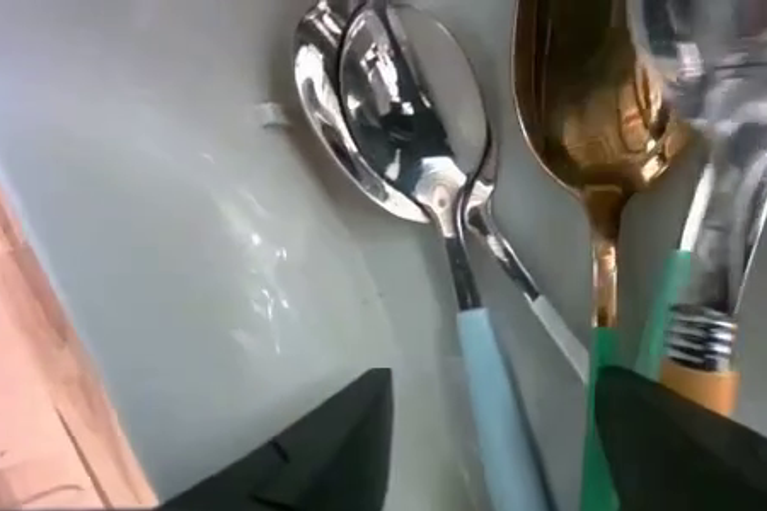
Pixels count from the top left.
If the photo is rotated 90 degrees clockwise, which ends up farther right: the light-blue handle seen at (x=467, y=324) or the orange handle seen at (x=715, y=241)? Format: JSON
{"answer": "the orange handle"}
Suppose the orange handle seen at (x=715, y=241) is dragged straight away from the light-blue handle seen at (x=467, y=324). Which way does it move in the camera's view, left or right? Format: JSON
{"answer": "right"}
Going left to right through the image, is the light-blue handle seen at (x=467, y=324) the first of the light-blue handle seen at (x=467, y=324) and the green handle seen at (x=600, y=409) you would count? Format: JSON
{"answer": "yes"}
